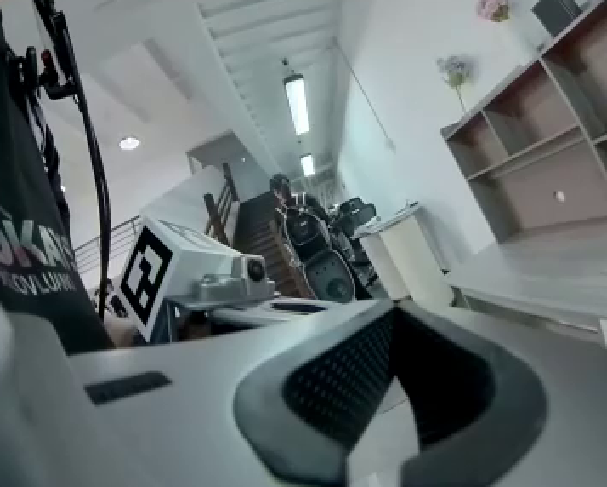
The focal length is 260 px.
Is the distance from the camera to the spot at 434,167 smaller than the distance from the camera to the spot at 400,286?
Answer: Yes
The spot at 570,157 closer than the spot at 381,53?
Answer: Yes
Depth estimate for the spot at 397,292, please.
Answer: 2.1 m
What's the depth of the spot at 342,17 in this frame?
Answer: 1.7 m
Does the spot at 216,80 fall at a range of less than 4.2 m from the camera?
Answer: Yes
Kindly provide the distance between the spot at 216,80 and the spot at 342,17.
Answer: 1.2 m
